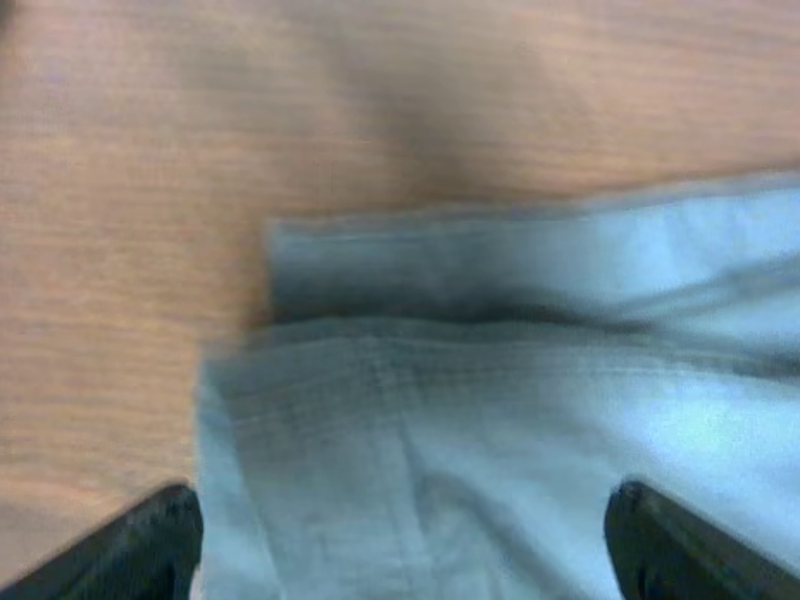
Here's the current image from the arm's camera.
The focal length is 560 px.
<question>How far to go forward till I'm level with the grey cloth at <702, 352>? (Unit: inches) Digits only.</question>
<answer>4.3</answer>
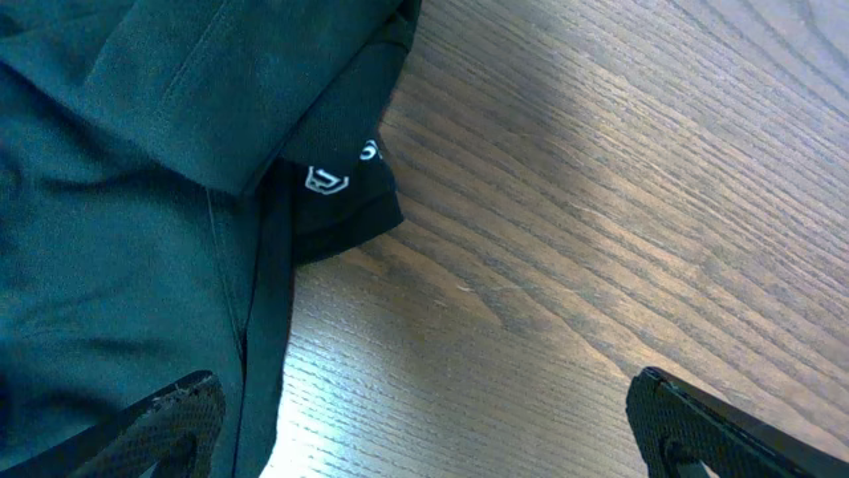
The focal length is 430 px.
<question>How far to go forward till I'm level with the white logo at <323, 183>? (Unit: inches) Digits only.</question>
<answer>3.9</answer>
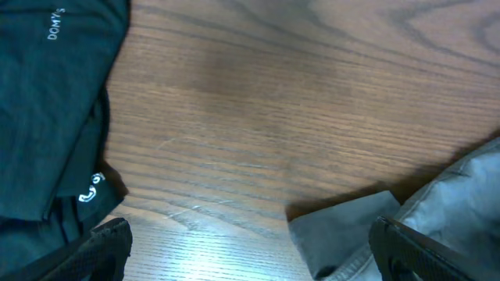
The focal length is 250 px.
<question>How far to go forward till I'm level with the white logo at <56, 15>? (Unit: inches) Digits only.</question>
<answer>7.7</answer>
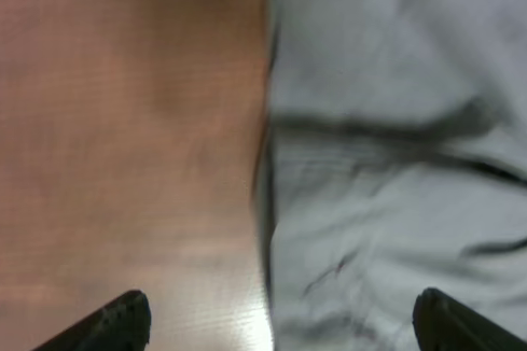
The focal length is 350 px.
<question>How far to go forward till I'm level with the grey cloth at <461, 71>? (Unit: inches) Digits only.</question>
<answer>7.7</answer>
